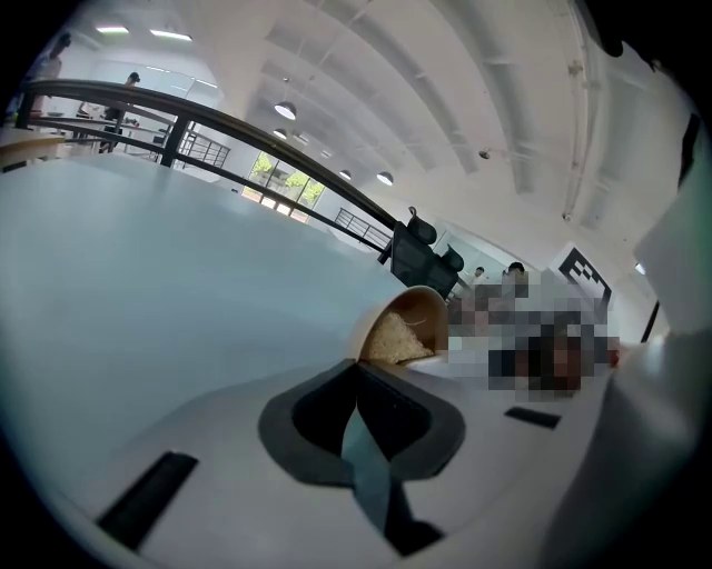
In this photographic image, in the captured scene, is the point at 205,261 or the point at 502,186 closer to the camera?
the point at 205,261

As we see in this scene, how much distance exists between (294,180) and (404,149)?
4024mm

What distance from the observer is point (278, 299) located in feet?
0.668

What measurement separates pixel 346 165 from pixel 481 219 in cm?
497.6

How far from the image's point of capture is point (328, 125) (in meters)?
4.010

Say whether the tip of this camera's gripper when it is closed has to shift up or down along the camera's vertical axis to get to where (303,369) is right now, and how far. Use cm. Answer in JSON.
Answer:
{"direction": "down", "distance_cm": 3.1}

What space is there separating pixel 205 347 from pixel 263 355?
49mm

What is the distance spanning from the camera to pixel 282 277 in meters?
0.250

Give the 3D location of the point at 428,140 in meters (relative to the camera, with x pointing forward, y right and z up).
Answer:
(3.360, 1.856, 3.571)

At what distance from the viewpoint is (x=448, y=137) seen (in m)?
2.900

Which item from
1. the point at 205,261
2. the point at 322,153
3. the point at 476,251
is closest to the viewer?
the point at 205,261

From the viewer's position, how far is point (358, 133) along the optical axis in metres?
4.145

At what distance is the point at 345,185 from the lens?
0.802 m

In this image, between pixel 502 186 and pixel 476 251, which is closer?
pixel 502 186

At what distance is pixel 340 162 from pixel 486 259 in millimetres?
6016

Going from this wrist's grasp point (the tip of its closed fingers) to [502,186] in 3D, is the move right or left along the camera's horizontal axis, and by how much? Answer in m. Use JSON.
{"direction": "right", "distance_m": 3.519}

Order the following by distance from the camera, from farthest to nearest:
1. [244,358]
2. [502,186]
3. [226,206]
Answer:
[502,186], [226,206], [244,358]

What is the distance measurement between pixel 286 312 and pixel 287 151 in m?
0.759

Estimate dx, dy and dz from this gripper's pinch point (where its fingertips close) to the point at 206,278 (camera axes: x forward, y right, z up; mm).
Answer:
(43, -176, 55)

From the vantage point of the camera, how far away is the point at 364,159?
5.125m

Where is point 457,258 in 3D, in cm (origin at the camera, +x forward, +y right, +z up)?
(141.2, 94.0, 20.2)

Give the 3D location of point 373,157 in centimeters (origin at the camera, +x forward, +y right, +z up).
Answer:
(491.2, 57.8, 414.8)

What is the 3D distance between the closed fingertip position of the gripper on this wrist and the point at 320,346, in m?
0.087

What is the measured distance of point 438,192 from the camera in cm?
441.5

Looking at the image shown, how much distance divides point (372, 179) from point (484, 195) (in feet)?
13.093

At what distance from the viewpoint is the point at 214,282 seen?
15.6cm

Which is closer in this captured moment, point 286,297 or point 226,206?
point 286,297
